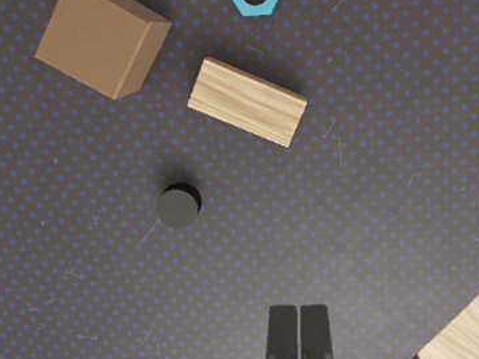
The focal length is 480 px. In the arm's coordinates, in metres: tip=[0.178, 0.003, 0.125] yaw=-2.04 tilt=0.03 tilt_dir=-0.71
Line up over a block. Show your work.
Block: at (247, 102)
Where the gripper would land: (294, 168)
Offset right in the image ≈ -0.025 m
Offset up in the image ≈ 0.045 m
Image right, in the arm's axes = (cos(yaw), sin(yaw)) = (cos(-2.04), sin(-2.04)) = (-0.452, -0.892)
Image up, in the arm's axes = (-sin(yaw), cos(yaw)) = (0.892, -0.452)
Move = offset right × image right + offset up × image up = -0.025 × (-0.452, -0.892) + 0.045 × (0.892, -0.452) = (0.051, 0.002) m
Goal = tip + move = (0.178, 0.003) + (0.051, 0.002) = (0.229, 0.005) m
Distance to move = √(0.051² + 0.002²) = 0.051 m
Already lined up (within 0.02 m)? 0.051 ≥ 0.02, so no
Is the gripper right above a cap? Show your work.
Cap: at (179, 206)
Where the gripper would land: (294, 168)
Offset right in the image ≈ -0.069 m
Offset up in the image ≈ -0.018 m
Image right, in the arm's axes = (cos(yaw), sin(yaw)) = (cos(-2.04), sin(-2.04)) = (-0.452, -0.892)
Image up, in the arm's axes = (-sin(yaw), cos(yaw)) = (0.892, -0.452)
Move = offset right × image right + offset up × image up = -0.069 × (-0.452, -0.892) + (-0.018) × (0.892, -0.452) = (0.015, 0.070) m
Goal = tip + move = (0.178, 0.003) + (0.015, 0.070) = (0.193, 0.073) m
Distance to move = √(0.015² + 0.070²) = 0.072 m
Lined up (within 0.02 m)? 0.072 ≥ 0.02, so no
